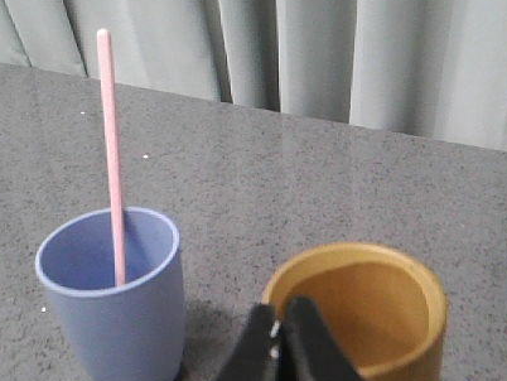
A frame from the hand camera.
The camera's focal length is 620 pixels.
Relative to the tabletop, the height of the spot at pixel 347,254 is 4.9 in.
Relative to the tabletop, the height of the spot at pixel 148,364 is 1.5 in.
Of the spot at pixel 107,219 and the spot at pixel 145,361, the spot at pixel 145,361 is lower.
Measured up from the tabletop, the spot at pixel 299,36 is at 3.4 in.
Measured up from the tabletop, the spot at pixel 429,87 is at 1.7 in.
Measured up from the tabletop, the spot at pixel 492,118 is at 1.3 in.
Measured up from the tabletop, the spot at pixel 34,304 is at 0.0 in.
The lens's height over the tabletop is 12.7 in.
